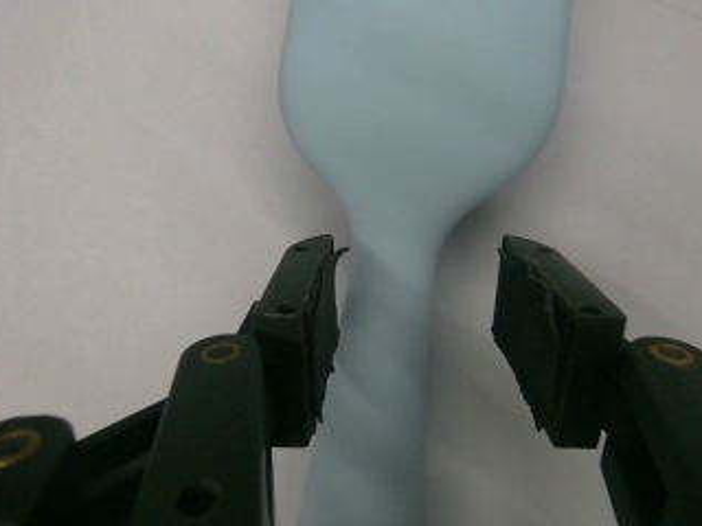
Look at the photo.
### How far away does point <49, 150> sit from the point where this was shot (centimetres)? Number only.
16.3

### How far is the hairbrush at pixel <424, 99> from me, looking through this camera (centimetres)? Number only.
9.6

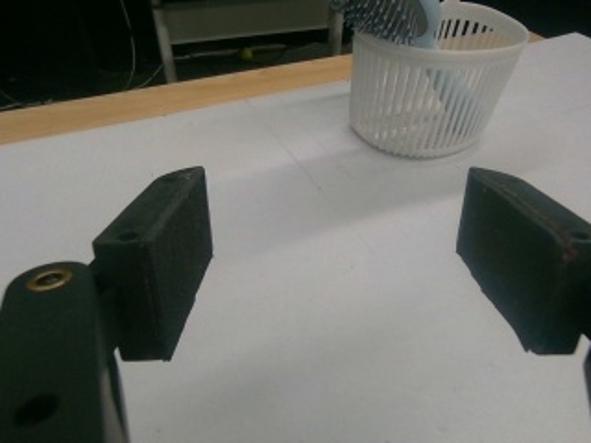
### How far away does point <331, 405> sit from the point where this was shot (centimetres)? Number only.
19.2

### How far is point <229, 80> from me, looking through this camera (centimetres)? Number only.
47.3

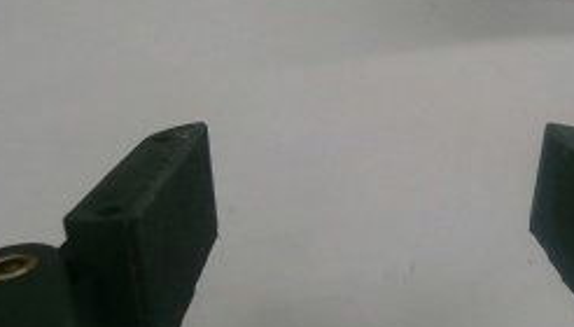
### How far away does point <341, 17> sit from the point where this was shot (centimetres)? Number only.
27.7

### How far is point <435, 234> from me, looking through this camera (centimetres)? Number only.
17.1

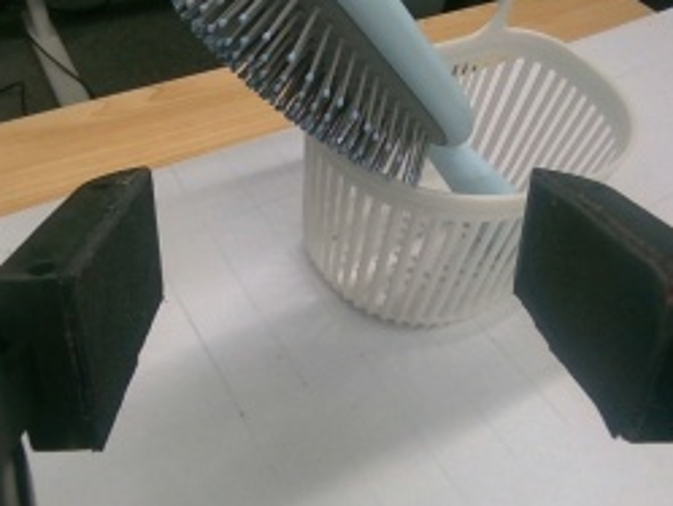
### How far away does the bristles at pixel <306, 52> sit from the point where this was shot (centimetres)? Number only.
15.9

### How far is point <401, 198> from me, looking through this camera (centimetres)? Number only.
20.9

